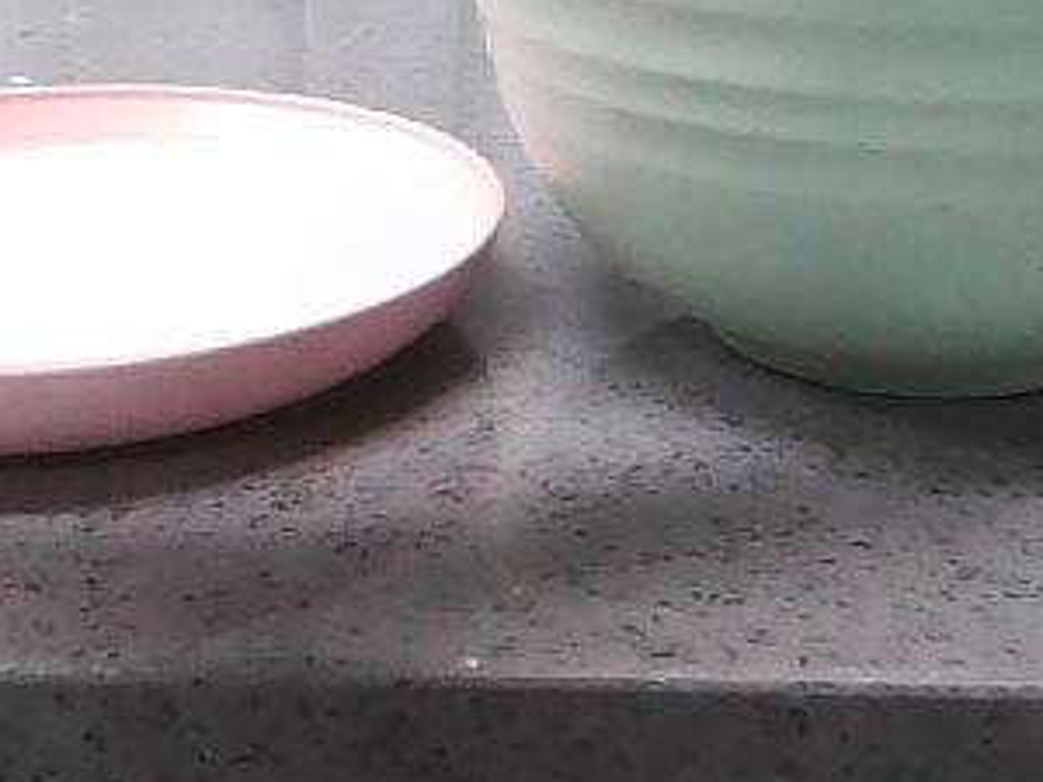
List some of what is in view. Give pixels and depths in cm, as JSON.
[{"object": "green ribbed bowl", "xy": [888, 102], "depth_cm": 26.7}]
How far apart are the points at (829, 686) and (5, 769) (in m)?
0.124
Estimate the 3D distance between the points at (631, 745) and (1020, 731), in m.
0.058
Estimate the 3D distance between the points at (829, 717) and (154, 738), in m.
0.101
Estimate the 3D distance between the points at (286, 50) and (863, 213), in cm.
62.2
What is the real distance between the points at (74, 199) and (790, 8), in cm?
24.1
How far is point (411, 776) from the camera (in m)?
0.259
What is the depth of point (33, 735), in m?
0.257
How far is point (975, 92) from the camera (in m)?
0.263
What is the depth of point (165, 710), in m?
0.253
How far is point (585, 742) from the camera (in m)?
0.255
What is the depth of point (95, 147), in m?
0.457
